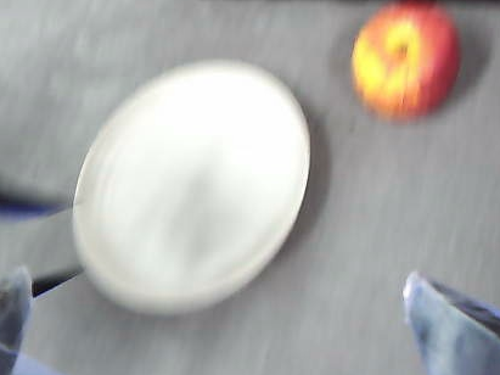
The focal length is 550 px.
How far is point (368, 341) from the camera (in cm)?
35.1
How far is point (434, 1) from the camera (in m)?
0.44
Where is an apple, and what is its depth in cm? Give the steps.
Position in the image: (405, 49)
Edge pixels: (405, 0), (405, 118)
Size in pixels = 118 − 0 = 118 px
Actual size ≈ 7.9 cm
Depth = focal length × actual size ÷ size in pixels = 550 × 7.9 ÷ 118 = 36.8 cm
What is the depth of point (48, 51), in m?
0.60
